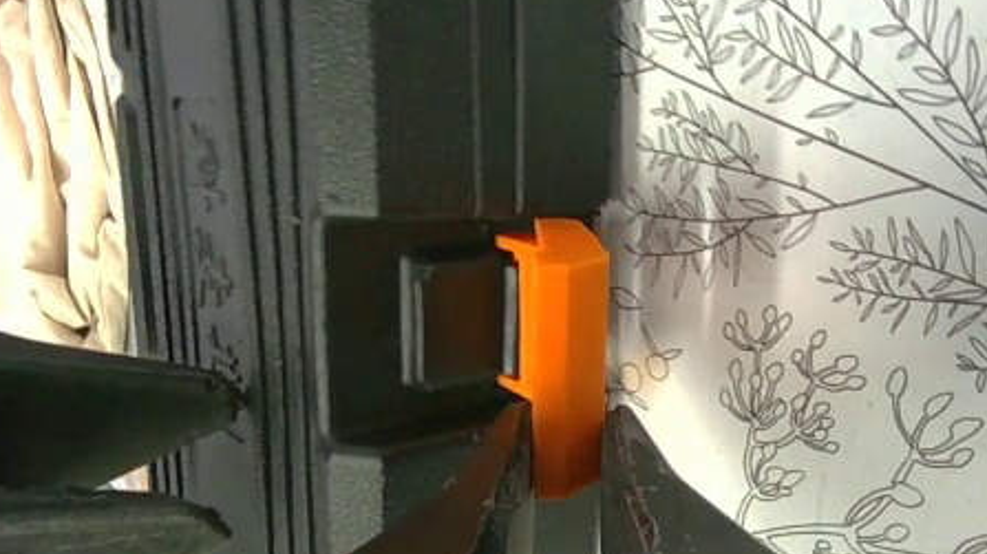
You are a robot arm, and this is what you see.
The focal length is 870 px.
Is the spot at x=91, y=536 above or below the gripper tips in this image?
below
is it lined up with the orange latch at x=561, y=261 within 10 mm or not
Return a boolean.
false
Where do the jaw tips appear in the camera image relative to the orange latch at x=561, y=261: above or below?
below
